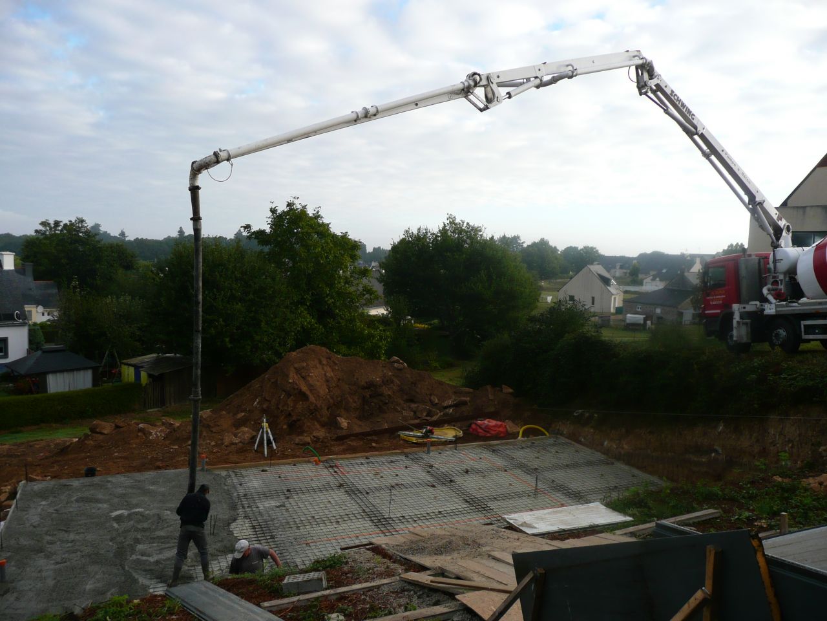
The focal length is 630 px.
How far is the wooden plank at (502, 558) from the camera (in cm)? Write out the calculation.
Endpoints: (489, 553), (513, 562)
Real span ≈ 35.6 cm
Apparent span = √((513 − 489)² + (562 − 553)²) = 26 px
Depth = focal length × real span / apparent span = 630 × 35.6 / 26 = 862.6 cm
